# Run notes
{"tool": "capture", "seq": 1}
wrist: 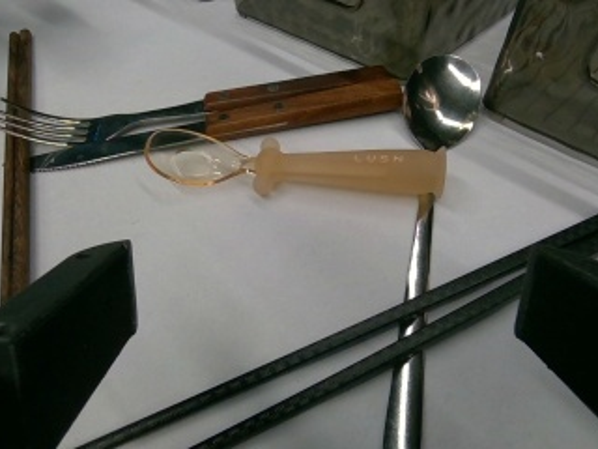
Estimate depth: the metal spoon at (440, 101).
~187 millimetres
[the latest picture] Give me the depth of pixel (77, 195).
~185 millimetres
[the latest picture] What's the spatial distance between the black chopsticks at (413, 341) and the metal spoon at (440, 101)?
~112 millimetres
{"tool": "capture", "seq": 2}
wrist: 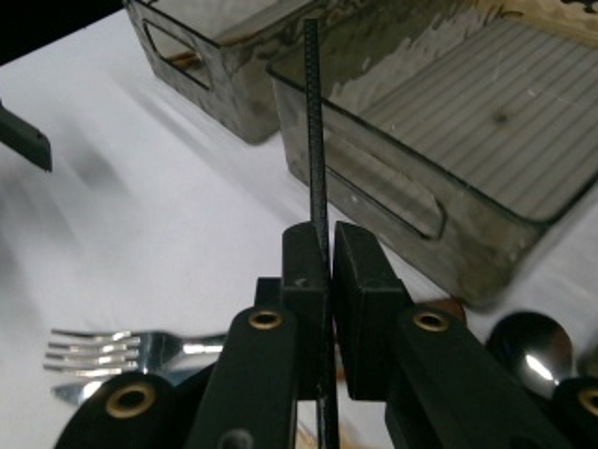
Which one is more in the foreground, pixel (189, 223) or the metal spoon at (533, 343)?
the metal spoon at (533, 343)
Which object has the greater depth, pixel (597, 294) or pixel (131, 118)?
pixel (131, 118)
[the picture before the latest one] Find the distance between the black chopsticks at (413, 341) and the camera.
~133 millimetres
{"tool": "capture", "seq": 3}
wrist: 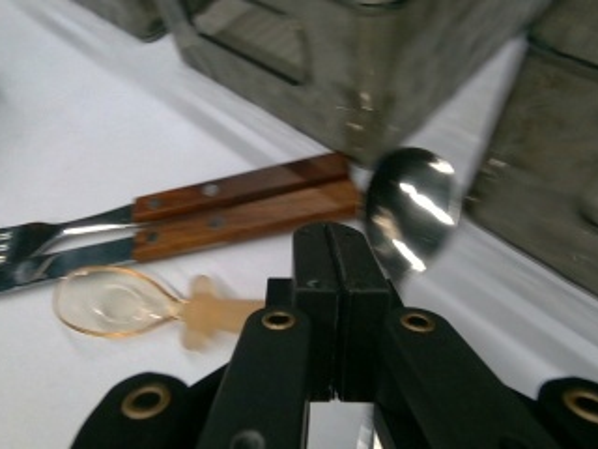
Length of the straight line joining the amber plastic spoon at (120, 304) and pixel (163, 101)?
~122 millimetres
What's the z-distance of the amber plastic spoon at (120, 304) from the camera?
~162 millimetres
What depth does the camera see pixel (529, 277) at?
~151 millimetres
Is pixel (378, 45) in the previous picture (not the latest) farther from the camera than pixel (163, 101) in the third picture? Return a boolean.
true
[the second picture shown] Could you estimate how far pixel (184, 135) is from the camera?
~307 millimetres
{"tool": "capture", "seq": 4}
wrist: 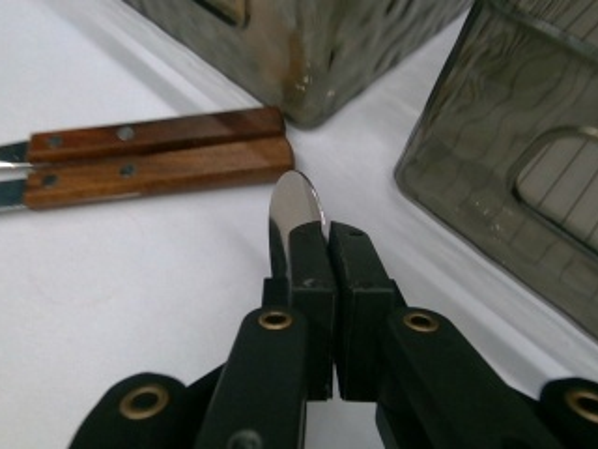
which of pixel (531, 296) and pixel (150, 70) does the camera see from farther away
pixel (150, 70)
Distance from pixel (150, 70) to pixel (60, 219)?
~81 millimetres
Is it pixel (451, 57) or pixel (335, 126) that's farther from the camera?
pixel (335, 126)
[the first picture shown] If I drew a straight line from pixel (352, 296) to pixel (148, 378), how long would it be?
~74 millimetres
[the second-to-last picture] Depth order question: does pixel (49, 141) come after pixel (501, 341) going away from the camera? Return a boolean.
true
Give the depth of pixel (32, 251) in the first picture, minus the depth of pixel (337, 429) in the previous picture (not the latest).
39 millimetres
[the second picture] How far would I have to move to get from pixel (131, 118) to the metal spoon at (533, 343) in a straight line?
~313 millimetres
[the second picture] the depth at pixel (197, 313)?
~216 millimetres
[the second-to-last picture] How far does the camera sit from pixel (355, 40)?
~134 millimetres
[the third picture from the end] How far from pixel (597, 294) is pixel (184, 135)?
~275 millimetres
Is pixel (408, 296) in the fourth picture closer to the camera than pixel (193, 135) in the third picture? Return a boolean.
true
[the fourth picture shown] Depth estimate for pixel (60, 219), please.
~143 millimetres
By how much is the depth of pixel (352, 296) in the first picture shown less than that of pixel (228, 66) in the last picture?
31 millimetres
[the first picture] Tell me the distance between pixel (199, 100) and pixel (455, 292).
~165 millimetres
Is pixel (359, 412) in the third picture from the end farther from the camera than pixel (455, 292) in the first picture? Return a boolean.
true
